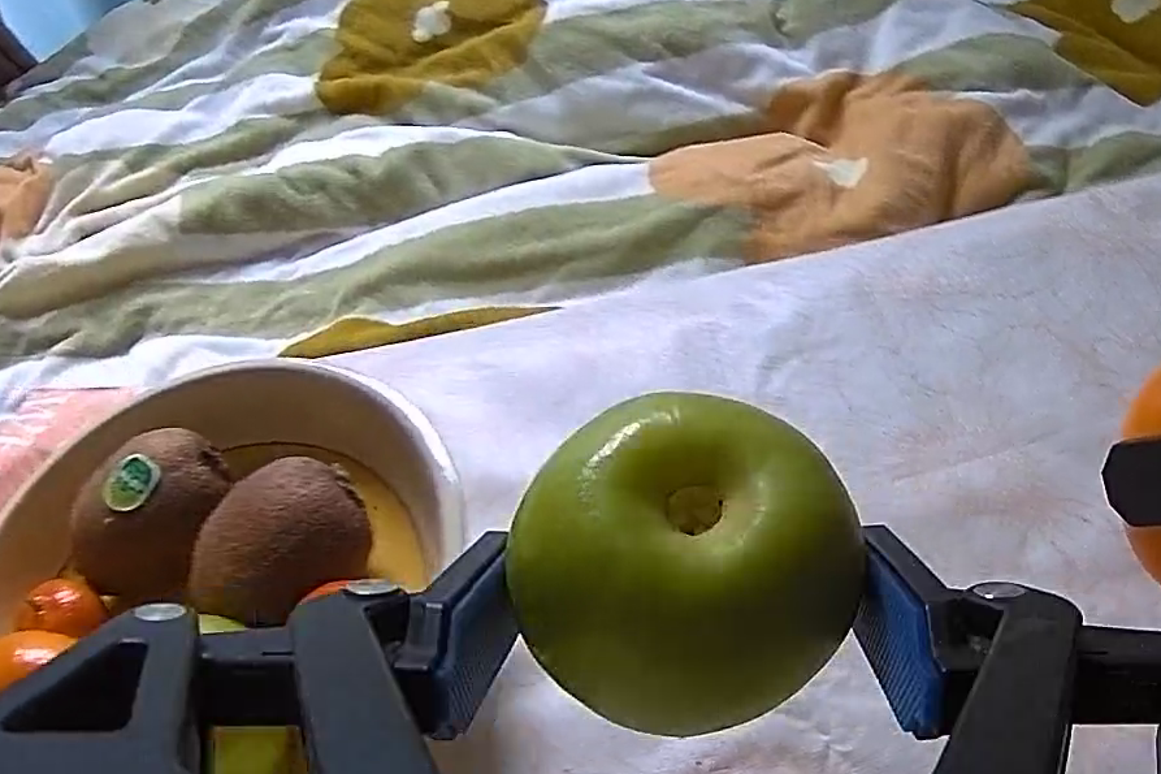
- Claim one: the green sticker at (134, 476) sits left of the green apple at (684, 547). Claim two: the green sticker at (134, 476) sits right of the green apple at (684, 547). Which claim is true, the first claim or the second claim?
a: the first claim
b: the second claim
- a: the first claim
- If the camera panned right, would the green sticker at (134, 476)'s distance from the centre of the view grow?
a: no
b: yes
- b: yes
